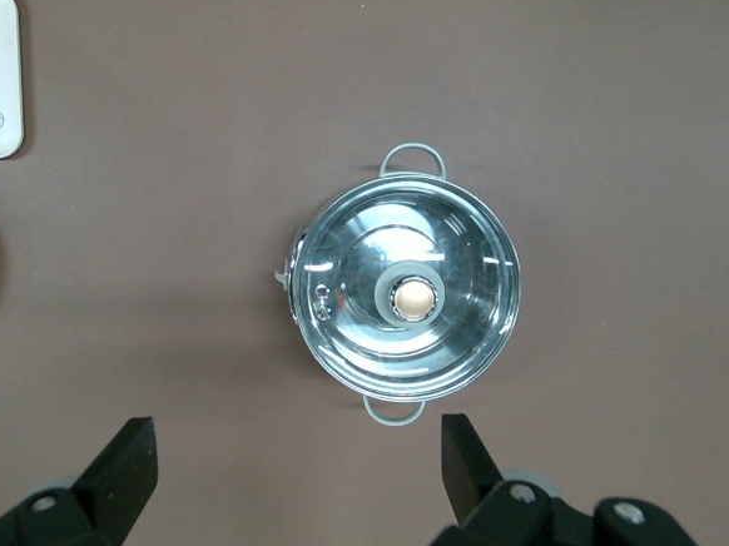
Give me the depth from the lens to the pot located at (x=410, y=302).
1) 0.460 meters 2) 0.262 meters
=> 1) 0.460 meters
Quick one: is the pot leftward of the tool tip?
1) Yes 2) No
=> 2) No
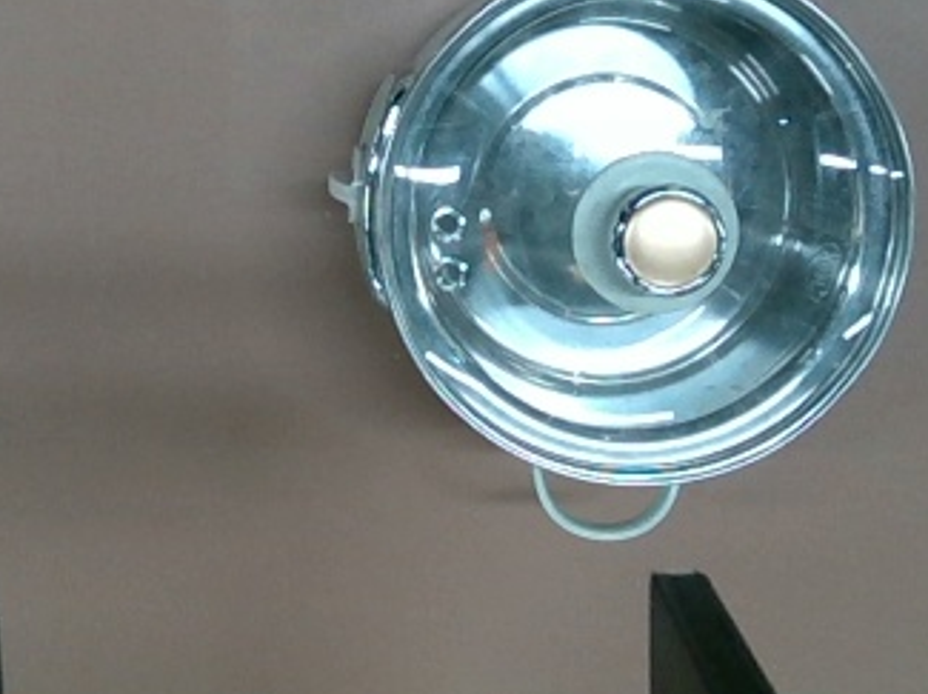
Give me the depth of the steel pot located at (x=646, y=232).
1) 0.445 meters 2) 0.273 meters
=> 1) 0.445 meters
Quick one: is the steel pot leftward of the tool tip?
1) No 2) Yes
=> 1) No
